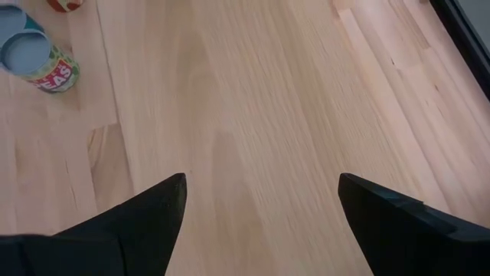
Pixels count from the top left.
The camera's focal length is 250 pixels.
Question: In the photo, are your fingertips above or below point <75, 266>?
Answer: above

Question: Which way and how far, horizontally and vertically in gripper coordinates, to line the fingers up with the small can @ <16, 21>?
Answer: left by 33.1 centimeters; up by 9.0 centimeters

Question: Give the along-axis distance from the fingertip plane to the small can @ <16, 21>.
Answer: ~28.8 centimeters

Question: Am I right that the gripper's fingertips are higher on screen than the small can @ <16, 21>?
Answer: no

